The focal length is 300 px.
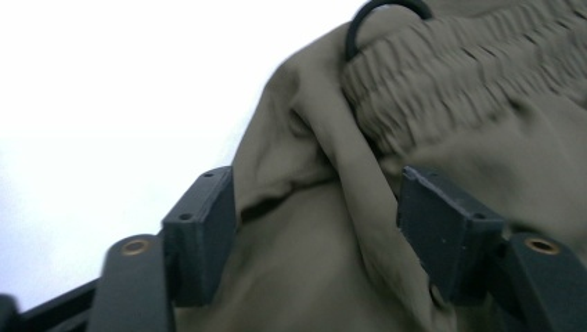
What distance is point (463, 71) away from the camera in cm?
18.6

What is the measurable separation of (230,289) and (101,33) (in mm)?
158

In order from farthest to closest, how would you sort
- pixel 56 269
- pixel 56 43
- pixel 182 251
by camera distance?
pixel 56 43
pixel 56 269
pixel 182 251

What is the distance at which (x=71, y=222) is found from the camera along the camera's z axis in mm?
134

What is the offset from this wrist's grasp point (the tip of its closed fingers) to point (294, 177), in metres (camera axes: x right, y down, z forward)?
(-0.009, -0.002, 0.044)

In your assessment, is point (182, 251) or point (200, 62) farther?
point (200, 62)

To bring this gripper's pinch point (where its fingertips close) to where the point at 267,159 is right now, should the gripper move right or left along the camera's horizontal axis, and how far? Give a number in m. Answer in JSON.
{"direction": "left", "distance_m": 0.023}

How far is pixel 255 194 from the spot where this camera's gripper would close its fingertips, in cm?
4.3

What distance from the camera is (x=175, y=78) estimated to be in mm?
169

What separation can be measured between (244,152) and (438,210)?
100 mm

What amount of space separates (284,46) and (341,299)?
0.150 m

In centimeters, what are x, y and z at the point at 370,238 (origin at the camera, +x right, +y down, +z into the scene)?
(3.5, 3.3, 13.7)

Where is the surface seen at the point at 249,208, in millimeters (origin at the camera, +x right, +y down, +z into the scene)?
(-22, 21, 149)

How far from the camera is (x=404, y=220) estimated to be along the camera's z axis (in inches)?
3.72

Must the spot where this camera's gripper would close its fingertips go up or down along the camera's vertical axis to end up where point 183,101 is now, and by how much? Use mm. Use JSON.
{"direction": "up", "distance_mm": 43}

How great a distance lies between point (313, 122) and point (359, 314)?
0.310ft

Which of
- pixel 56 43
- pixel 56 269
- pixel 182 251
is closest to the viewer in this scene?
pixel 182 251

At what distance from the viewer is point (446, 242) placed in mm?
75

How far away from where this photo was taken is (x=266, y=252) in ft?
0.462

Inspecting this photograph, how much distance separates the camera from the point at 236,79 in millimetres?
176

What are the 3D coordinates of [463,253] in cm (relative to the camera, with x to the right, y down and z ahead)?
(4.0, 2.0, 7.0)

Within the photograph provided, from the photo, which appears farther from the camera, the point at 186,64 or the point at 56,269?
the point at 186,64

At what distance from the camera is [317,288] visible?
127 millimetres

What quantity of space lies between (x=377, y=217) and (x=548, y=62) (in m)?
0.187

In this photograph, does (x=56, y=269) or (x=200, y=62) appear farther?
(x=200, y=62)

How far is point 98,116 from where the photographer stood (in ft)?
0.503

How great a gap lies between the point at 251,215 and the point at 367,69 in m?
0.103
